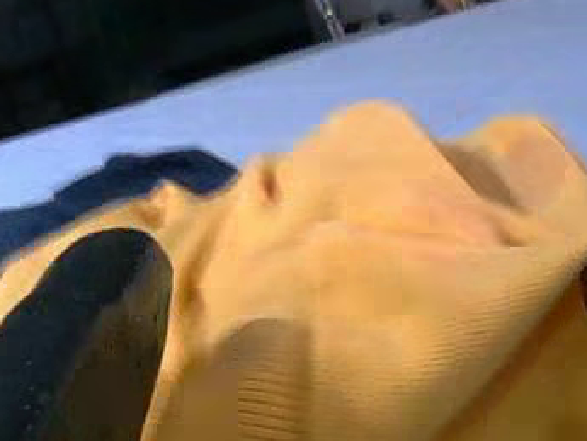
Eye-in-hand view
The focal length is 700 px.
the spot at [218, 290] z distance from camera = 14 cm
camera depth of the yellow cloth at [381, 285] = 11 cm
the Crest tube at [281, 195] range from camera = no Crest tube in view
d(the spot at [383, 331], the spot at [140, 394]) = 4 cm
